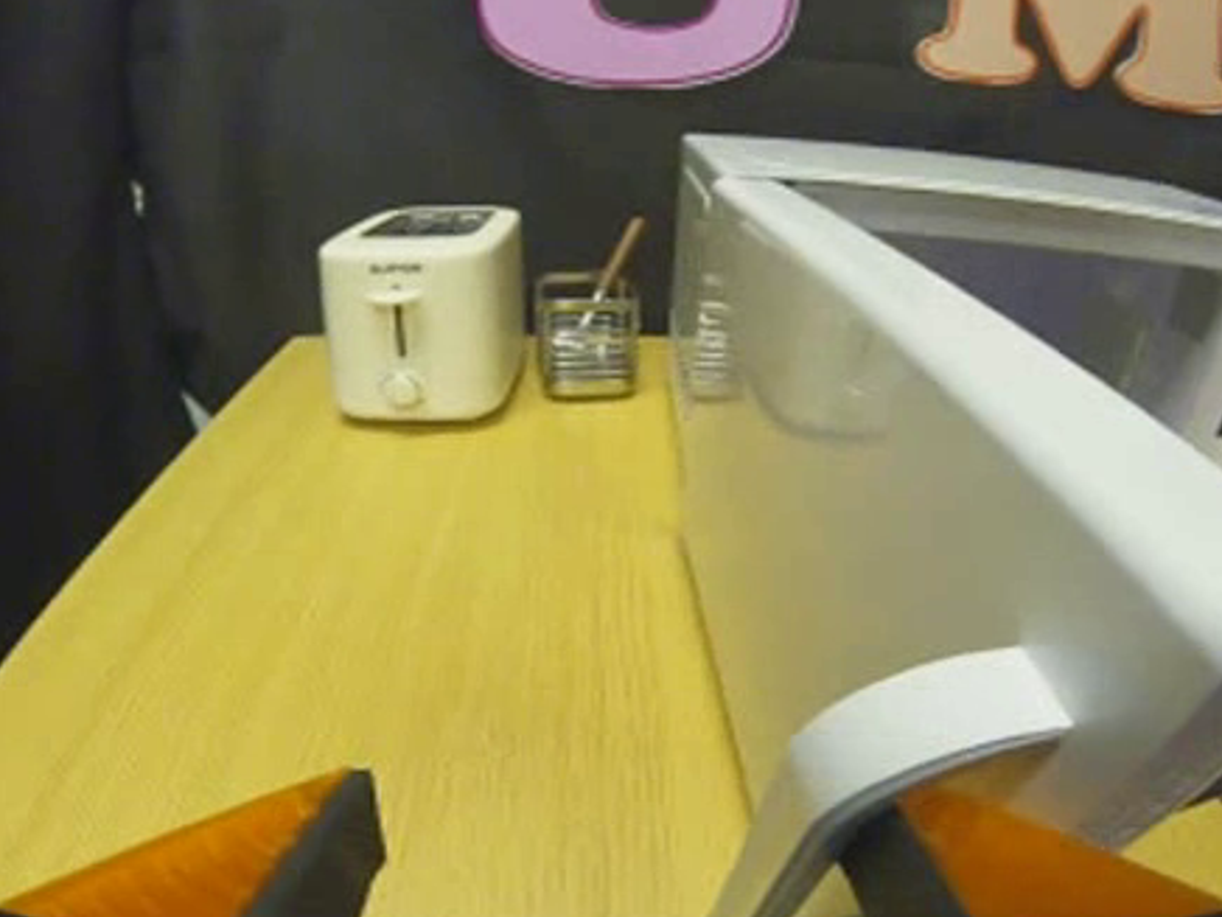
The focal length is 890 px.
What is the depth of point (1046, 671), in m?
0.12
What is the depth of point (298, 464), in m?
0.54
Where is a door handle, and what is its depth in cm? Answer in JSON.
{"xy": [878, 780], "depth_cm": 11.8}
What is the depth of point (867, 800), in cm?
12.1
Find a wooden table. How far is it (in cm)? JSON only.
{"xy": [388, 668], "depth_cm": 37.4}
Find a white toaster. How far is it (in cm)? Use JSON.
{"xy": [419, 309], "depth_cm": 56.5}
